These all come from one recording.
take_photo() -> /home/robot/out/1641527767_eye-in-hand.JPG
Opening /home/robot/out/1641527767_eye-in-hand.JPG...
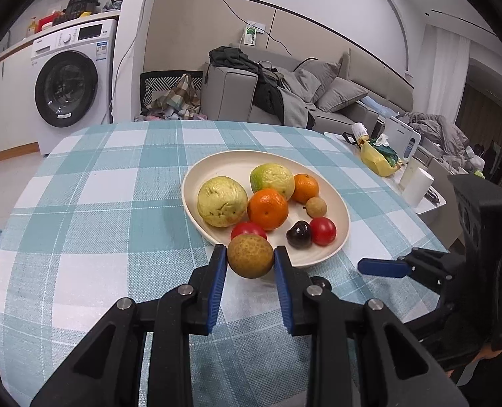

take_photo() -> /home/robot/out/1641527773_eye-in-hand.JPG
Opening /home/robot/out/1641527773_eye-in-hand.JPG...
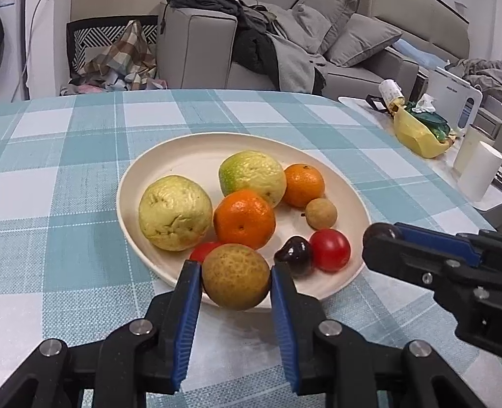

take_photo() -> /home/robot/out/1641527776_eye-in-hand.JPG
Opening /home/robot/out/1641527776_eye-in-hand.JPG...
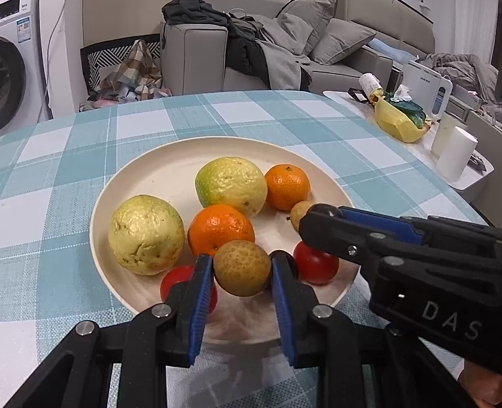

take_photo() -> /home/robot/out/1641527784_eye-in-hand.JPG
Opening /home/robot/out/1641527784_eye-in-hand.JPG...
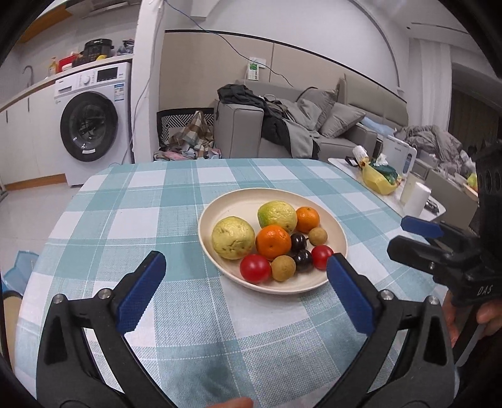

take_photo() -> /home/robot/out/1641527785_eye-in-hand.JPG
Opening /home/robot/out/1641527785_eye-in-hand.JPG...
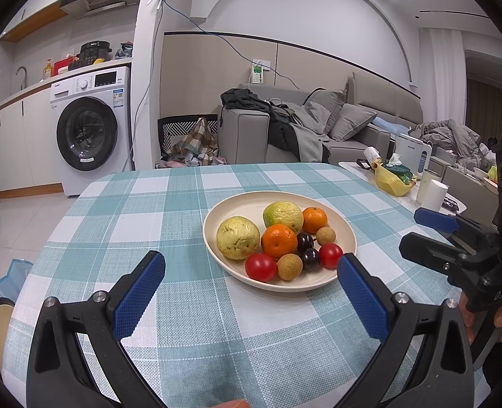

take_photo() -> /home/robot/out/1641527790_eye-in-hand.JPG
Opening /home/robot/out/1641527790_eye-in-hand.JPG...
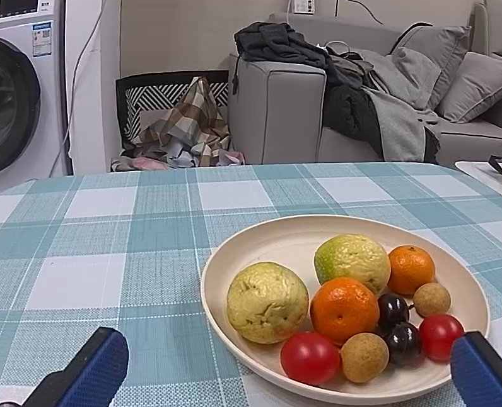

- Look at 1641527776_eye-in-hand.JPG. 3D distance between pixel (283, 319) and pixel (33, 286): 17.2 centimeters
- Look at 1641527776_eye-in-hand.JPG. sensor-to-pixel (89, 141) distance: 26.8 centimeters
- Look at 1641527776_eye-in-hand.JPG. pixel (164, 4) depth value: 115.3 centimeters
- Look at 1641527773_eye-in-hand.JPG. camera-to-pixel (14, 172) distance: 22.5 centimeters
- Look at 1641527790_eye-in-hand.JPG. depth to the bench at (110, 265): 30.1 centimeters
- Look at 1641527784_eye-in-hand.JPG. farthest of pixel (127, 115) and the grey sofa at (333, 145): The grey sofa at (333, 145)
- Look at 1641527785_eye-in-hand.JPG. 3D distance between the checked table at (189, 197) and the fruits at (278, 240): 20.4 centimeters
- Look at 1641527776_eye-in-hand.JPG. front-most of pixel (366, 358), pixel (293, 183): Pixel (366, 358)
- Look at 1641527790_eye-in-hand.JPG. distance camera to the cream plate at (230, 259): 28.6 centimeters
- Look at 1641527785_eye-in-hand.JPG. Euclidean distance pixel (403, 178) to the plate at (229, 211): 70.8 centimeters
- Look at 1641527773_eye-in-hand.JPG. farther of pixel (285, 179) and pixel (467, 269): Pixel (285, 179)
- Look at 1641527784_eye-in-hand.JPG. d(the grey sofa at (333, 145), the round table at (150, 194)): 132.4 centimeters
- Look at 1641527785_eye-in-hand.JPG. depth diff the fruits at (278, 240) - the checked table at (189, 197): -13.9 centimeters
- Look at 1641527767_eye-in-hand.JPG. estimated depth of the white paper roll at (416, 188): 51.4 centimeters
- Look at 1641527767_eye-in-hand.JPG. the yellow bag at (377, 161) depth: 62.6 centimeters
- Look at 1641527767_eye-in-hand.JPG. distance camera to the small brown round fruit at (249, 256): 11.0 centimeters
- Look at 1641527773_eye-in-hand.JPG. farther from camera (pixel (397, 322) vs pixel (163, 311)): Pixel (397, 322)
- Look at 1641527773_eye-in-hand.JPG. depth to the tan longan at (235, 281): 10.9 centimeters
